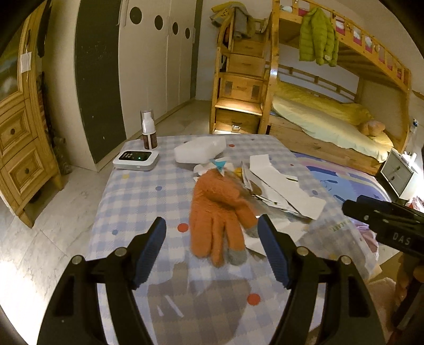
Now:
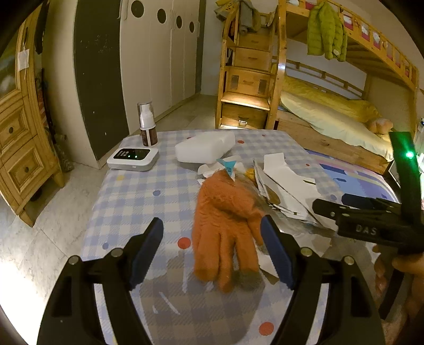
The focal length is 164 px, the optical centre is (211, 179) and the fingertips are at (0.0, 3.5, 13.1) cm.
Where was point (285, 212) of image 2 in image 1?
[267, 202]
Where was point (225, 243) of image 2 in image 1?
[216, 227]
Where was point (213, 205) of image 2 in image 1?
[207, 197]
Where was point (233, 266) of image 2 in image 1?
[223, 246]
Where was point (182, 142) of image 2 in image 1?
[180, 146]
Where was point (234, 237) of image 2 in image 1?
[224, 222]
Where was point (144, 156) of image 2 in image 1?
[147, 158]
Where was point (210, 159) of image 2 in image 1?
[204, 160]
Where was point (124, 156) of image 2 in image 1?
[128, 157]
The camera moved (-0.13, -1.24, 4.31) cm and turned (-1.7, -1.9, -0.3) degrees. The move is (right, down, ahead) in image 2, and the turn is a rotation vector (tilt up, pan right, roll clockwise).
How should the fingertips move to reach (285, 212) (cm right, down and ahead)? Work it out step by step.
In image 1: (267, 202)
Lens distortion: too large to triangulate
Depth by eye: about 17.4 cm
Right of the camera: about 8.7 cm
Down from the camera: about 3.9 cm
Offset = (right, down, depth) - fingertips = (8.7, 3.9, 17.4) - (0.0, 3.5, 13.1) = (8.7, 0.4, 4.3) cm
Between the fingers? no
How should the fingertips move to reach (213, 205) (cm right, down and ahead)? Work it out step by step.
In image 1: (207, 197)
Lens distortion: small
Corrected for the turn = (207, 197) rotated by (1.7, 1.9, 0.3) degrees = (212, 192)
Parallax in y = 192 - 205 = -13 px
Pixels from centre = 192 - 179 = 13 px
Depth = (focal length * move down - pixels from centre * move ahead) / parallax = (164 * (-1.24) - 13 * 4.31) / (-13) = (-203.36 - 56.03) / (-13) = -259.39 / (-13) = 20.0 cm
Right of the camera = (x - centre x) * depth / focal length = (213 - 211) * 20.0 / 164 = 0.2 cm
Down from the camera = (y - centre y) * depth / focal length = (205 - 179) * 20.0 / 164 = 3.2 cm
Offset = (right, down, depth) - fingertips = (0.2, 3.2, 20.0) - (0.0, 3.5, 13.1) = (0.2, -0.3, 6.9) cm
Between the fingers? no
